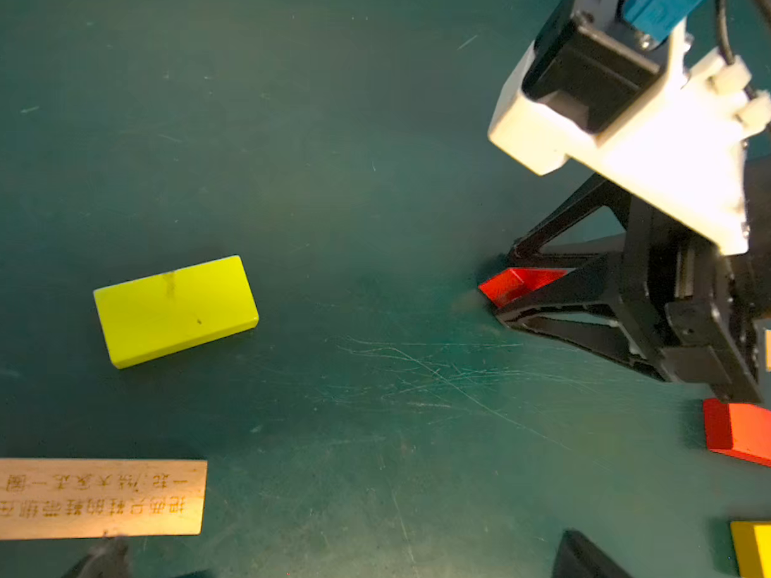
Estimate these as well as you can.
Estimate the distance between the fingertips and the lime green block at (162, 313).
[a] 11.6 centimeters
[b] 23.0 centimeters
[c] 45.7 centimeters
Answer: a
